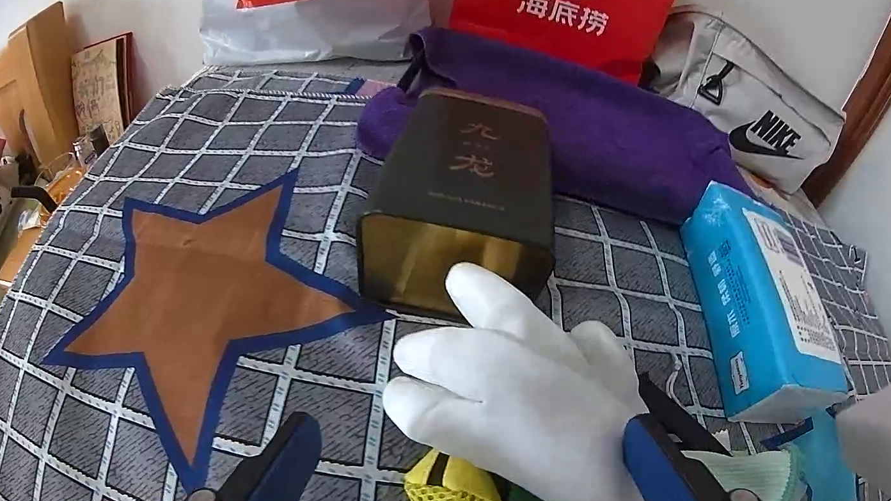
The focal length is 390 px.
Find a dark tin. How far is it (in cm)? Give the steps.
Position in the image: (466, 210)
Opposite edges: (373, 188), (554, 230)
Apparent size = √((554 - 373)² + (230 - 188)²) = 186 px
Real size ≈ 7.4 cm
Depth = focal length · real size / apparent size = 390 · 7.4 / 186 = 15.5 cm
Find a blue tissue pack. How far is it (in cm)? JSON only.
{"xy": [767, 306], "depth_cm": 17.6}
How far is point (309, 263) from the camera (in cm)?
19.1
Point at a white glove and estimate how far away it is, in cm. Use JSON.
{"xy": [517, 389], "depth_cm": 11.3}
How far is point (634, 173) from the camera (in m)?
0.246
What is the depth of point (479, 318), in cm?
13.3
